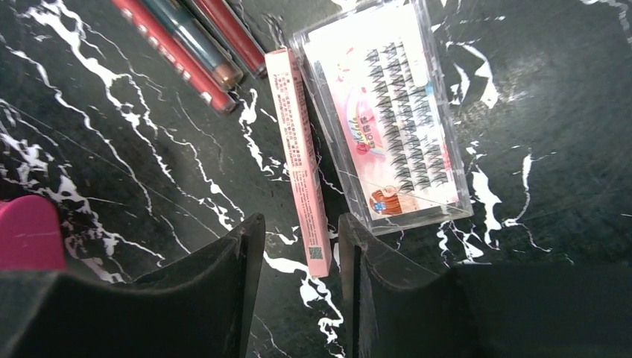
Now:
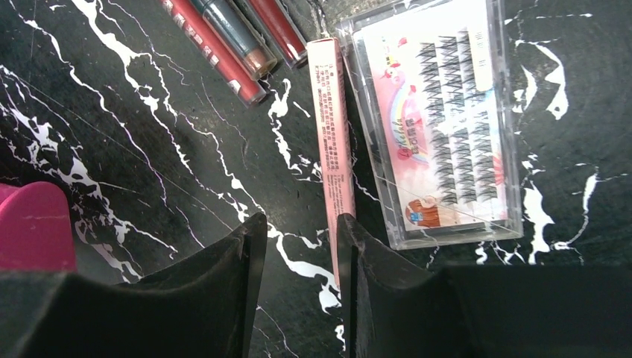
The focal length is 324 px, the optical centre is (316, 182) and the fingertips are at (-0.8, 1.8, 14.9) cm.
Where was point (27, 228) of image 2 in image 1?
[19, 246]
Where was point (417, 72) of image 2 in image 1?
[366, 75]
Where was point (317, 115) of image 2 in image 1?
[279, 118]
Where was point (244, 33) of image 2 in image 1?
[211, 50]
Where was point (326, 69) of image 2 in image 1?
[282, 77]
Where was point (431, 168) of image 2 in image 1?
[388, 160]
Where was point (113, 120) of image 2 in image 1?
[98, 137]
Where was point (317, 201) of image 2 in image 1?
[289, 198]
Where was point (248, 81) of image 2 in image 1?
[218, 92]
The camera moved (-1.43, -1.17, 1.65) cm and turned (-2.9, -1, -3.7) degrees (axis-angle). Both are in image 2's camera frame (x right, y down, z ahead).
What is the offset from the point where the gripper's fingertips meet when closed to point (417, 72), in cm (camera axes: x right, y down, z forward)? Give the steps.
Same point in image 1: (366, 75)
Lens distortion: small
With the camera's turn undone = (366, 75) rotated by (2.9, 1, 3.7) degrees = (380, 60)
Shift in x = 380 − 417 = -37 px
Pixels from centre = 380 − 316 = 64 px
Depth = (focal length × move right − pixels from centre × move ahead) ÷ shift = (324 × (-1.43) − 64 × 1.65) ÷ (-37) = (-463.32 − 105.6) ÷ (-37) = -568.92 ÷ (-37) = 15.4 cm
Right of the camera = (x − centre x) × depth ÷ focal length = (417 − 316) × 15.4 ÷ 324 = 4.8 cm
Down from the camera = (y − centre y) × depth ÷ focal length = (72 − 182) × 15.4 ÷ 324 = -5.2 cm
From the fingertips = (right, down, depth) − fingertips = (4.8, -5.2, 15.4) − (-0.8, 1.8, 14.9) = (5.6, -7.0, 0.5) cm
Would closing now pinch that exact spot? no
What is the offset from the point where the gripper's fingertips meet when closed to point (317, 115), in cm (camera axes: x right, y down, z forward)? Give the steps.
Same point in image 1: (279, 118)
Lens distortion: small
With the camera's turn undone = (279, 118) rotated by (2.9, 1, 3.7) degrees = (289, 99)
Shift in x = 289 − 317 = -28 px
Pixels from centre = 289 − 316 = -27 px
Depth = (focal length × move right − pixels from centre × move ahead) ÷ shift = (324 × (-1.43) − (-27) × 1.65) ÷ (-28) = (-463.32 − (-44.55)) ÷ (-28) = -418.77 ÷ (-28) = 15.0 cm
Right of the camera = (x − centre x) × depth ÷ focal length = (317 − 316) × 15.0 ÷ 324 = 0.0 cm
Down from the camera = (y − centre y) × depth ÷ focal length = (115 − 182) × 15.0 ÷ 324 = -3.1 cm
From the fingertips = (right, down, depth) − fingertips = (0.0, -3.1, 15.0) − (-0.8, 1.8, 14.9) = (0.8, -4.9, 0.1) cm
Would closing now pinch that exact spot? no
